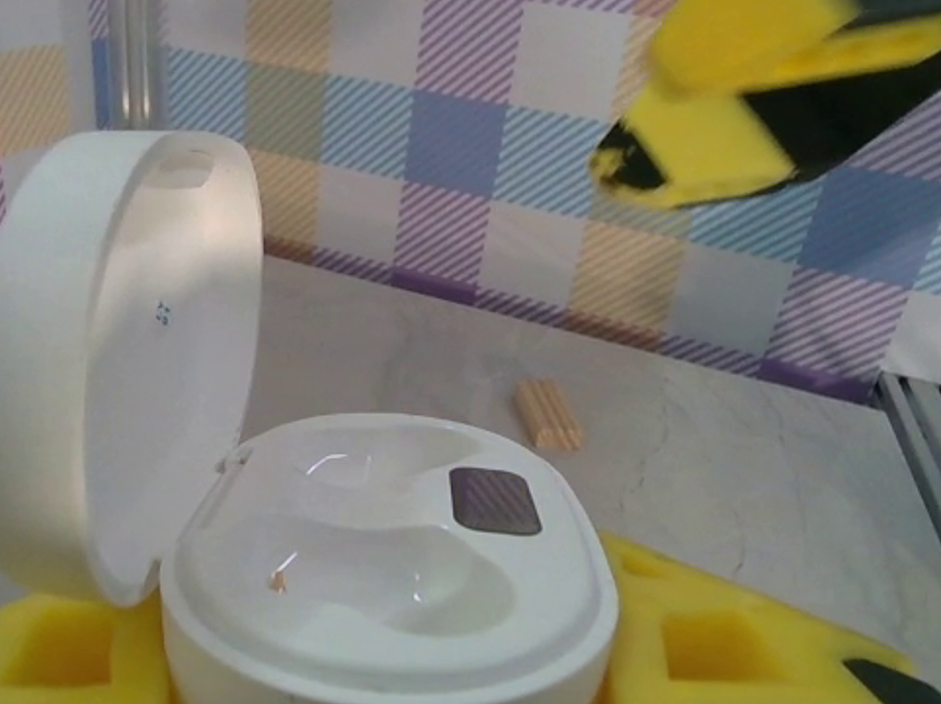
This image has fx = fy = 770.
**Camera-relative depth: does the charging case near (x=387, y=572) move closer or farther to get to the short tan ribbed peg? Return JSON.**
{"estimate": "farther"}

**Could you check if the short tan ribbed peg is to the left or right of the charging case near (x=387, y=572) in this image? Return JSON.**
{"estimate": "right"}

**In the robot's view, is the short tan ribbed peg narrower than 6 centimeters? Return JSON.**
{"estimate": true}

